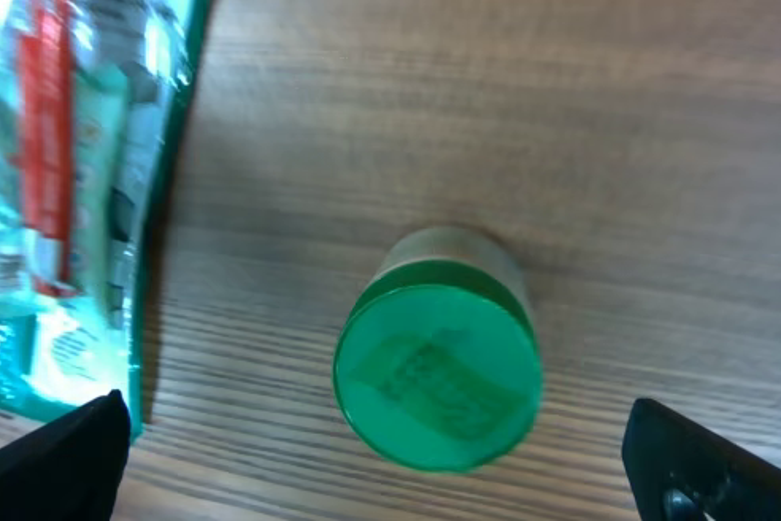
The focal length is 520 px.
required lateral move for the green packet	left
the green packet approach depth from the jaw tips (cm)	15.6
